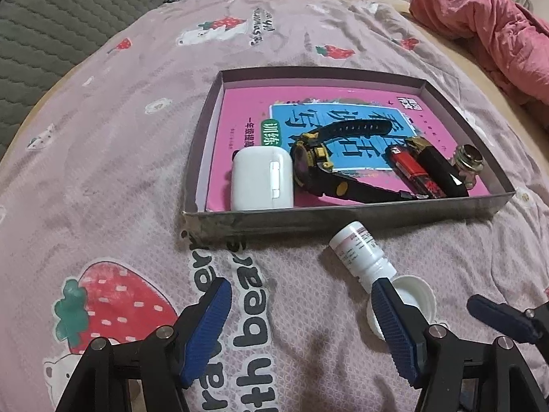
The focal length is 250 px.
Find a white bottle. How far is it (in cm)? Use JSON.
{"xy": [353, 245], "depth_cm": 16.0}
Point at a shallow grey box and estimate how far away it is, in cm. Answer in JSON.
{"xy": [205, 224], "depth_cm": 15.5}
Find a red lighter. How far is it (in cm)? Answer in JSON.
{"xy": [398, 155], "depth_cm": 22.0}
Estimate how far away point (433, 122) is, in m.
0.285
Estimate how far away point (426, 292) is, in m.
0.160
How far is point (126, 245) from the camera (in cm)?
15.9
